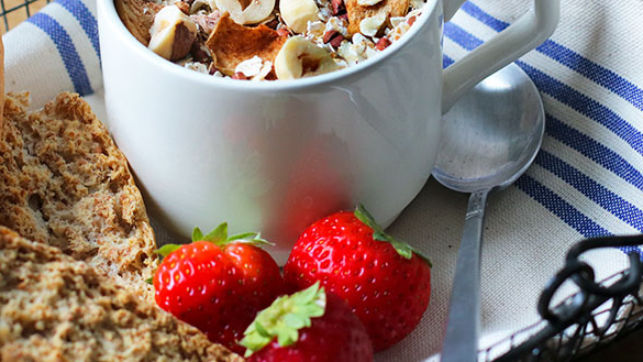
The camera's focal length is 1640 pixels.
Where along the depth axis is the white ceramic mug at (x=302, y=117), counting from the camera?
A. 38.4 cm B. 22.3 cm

A.

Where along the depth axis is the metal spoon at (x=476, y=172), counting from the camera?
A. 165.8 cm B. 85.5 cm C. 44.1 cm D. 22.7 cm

C.

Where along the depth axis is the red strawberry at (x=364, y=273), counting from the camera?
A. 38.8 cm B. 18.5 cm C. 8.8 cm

A.

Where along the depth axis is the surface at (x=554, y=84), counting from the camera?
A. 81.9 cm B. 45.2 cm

B.

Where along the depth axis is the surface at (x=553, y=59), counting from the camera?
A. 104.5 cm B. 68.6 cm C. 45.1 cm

C.

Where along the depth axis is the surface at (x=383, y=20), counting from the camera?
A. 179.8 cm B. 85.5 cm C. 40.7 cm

C.

